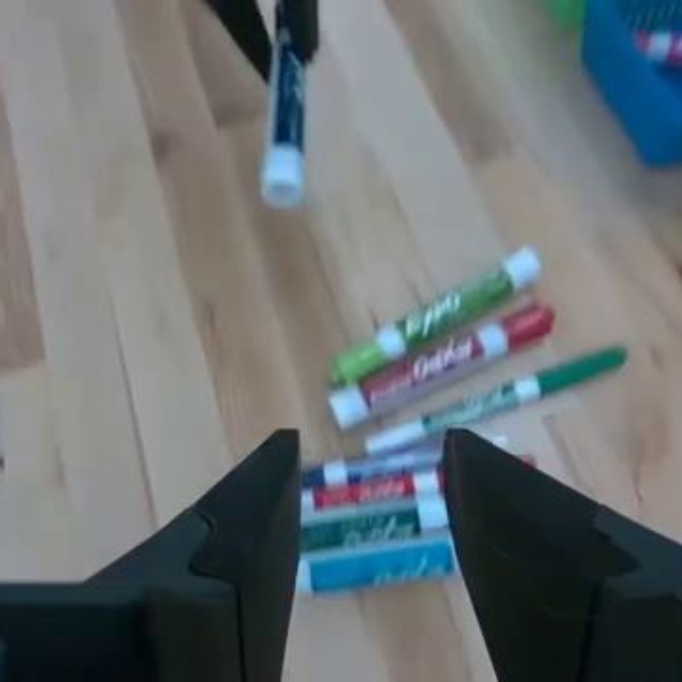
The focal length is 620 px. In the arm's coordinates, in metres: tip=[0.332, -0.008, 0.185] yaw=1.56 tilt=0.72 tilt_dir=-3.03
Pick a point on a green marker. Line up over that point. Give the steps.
Green marker: pixel (476, 296)
Where the gripper would land: (379, 525)
Gap right in the picture ≈ 0.053 m
Gap up in the picture ≈ 0.112 m
Picture right, in the arm's axes = (cos(yaw), sin(yaw)) = (cos(1.56), sin(1.56)) = (0.011, 1.000)
Picture up, in the arm's axes = (-sin(yaw), cos(yaw)) = (-1.000, 0.011)
Move = gap right · picture right + gap up · picture up = 0.053 · (0.011, 1.000) + 0.112 · (-1.000, 0.011) = (-0.111, 0.054) m
New position = tip + move = (0.332, -0.008) + (-0.111, 0.054) = (0.221, 0.046) m
Length of the move = √((-0.111)² + 0.054²) = 0.123 m
Lined up to begin with (within 0.02 m)? 0.123 ≥ 0.02, so no
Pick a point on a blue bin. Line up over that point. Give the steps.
Blue bin: pixel (665, 101)
Where the gripper would land: (379, 525)
Gap right in the picture ≈ 0.145 m
Gap up in the picture ≈ 0.194 m
Picture right, in the arm's axes = (cos(yaw), sin(yaw)) = (cos(1.56), sin(1.56)) = (0.011, 1.000)
Picture up, in the arm's axes = (-sin(yaw), cos(yaw)) = (-1.000, 0.011)
Move = gap right · picture right + gap up · picture up = 0.145 · (0.011, 1.000) + 0.194 · (-1.000, 0.011) = (-0.192, 0.147) m
New position = tip + move = (0.332, -0.008) + (-0.192, 0.147) = (0.140, 0.139) m
Length of the move = √((-0.192)² + 0.147²) = 0.242 m
Lined up to begin with (within 0.02 m)? 0.242 ≥ 0.02, so no
